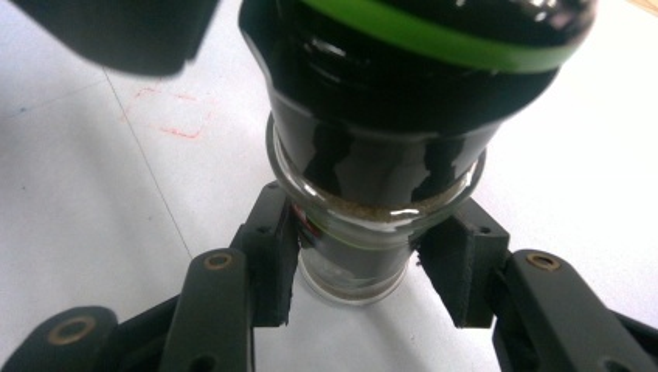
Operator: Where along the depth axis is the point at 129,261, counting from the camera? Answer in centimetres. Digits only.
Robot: 13
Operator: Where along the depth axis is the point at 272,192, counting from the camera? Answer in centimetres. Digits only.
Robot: 9
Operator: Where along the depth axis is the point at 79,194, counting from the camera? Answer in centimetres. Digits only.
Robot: 15
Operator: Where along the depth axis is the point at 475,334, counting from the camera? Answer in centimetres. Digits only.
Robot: 12
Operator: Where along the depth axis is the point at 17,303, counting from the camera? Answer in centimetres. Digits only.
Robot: 12
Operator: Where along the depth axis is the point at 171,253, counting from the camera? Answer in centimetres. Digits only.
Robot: 13
